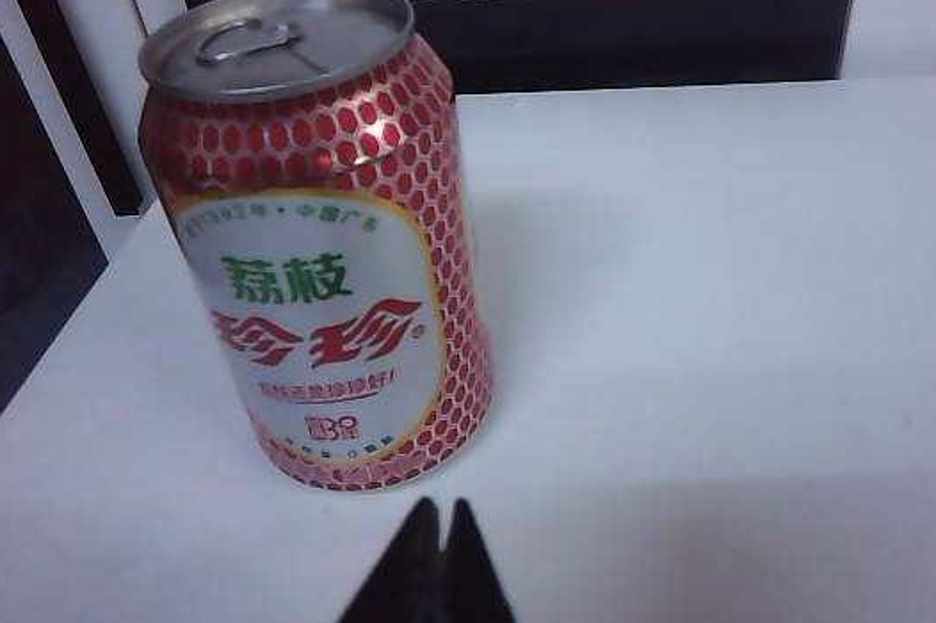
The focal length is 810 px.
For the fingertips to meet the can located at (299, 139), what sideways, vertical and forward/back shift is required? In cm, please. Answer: left 3.1 centimetres, then up 1.5 centimetres, then forward 6.8 centimetres
